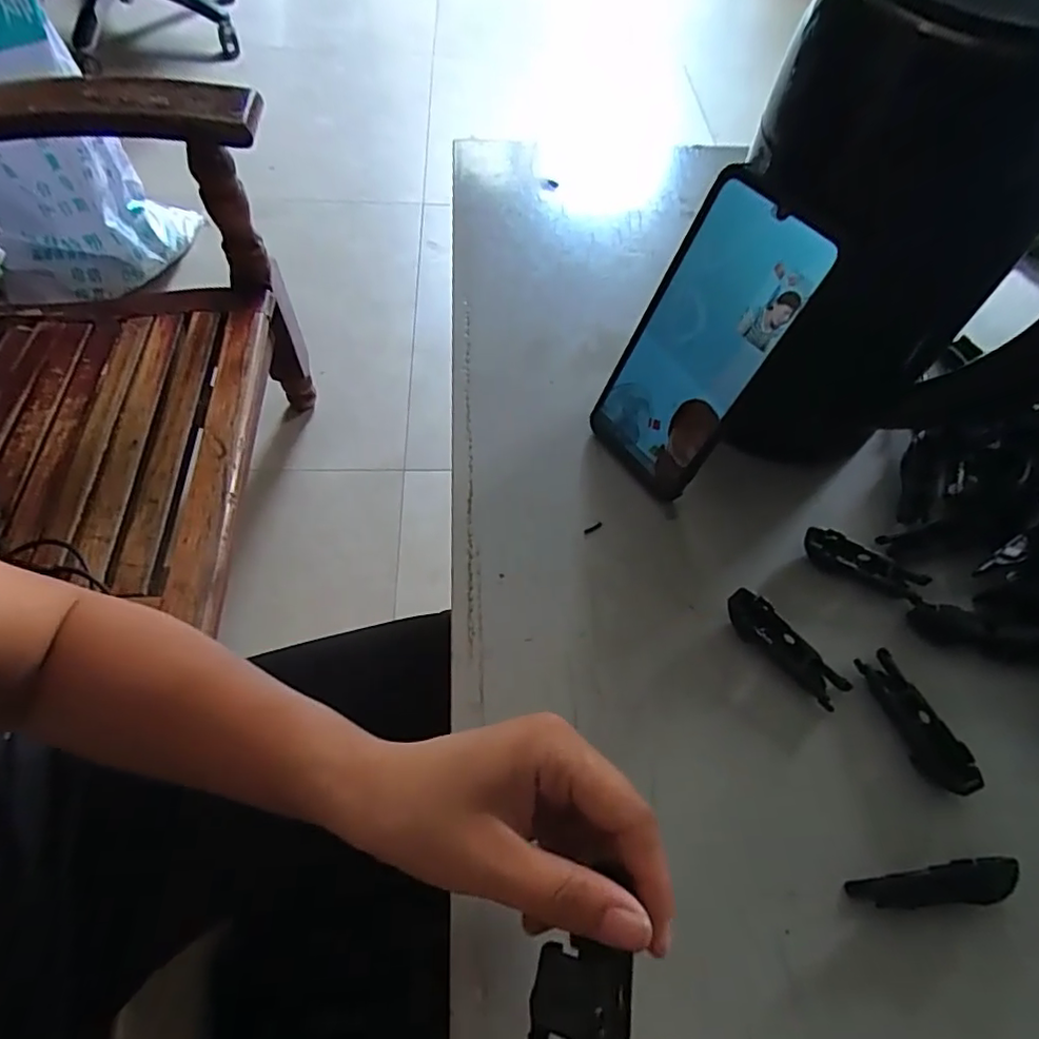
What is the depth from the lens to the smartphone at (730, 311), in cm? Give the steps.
Edge pixels: (783, 210), (618, 459)
Actual span parallel to the image plane ≈ 16.4 cm
Span in pixels = √((783 - 618)² + (459 - 210)²) = 299 px
Focal length ≈ 610 px
Distance = focal length × actual span / span in pixels = 610 × 16.4 / 299 = 33.5 cm
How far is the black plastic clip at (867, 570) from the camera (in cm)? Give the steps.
Edge pixels: (805, 534), (927, 584)
Actual span parallel to the image plane ≈ 7.7 cm
Span in pixels = √((927 - 805)² + (584 - 534)²) = 132 px
Distance = focal length × actual span / span in pixels = 610 × 7.7 / 132 = 35.6 cm
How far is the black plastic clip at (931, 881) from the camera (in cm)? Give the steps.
Edge pixels: (843, 888), (1018, 879)
Actual span parallel to the image plane ≈ 7.8 cm
Span in pixels = √((1018 - 843)² + (888 - 879)²) = 175 px
Distance = focal length × actual span / span in pixels = 610 × 7.8 / 175 = 27.2 cm
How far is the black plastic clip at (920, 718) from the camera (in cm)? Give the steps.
Edge pixels: (859, 659), (970, 794)
Actual span parallel to the image plane ≈ 8.9 cm
Span in pixels = √((970 - 859)² + (794 - 659)²) = 175 px
Distance = focal length × actual span / span in pixels = 610 × 8.9 / 175 = 31.0 cm
